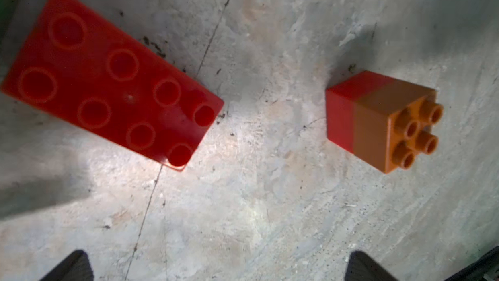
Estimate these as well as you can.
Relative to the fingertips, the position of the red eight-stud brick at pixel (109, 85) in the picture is higher.
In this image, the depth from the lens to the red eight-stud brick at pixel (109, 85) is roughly 0.09 metres.
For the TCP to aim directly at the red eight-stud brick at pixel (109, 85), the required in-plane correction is 0.04 metres left and 0.05 metres up.
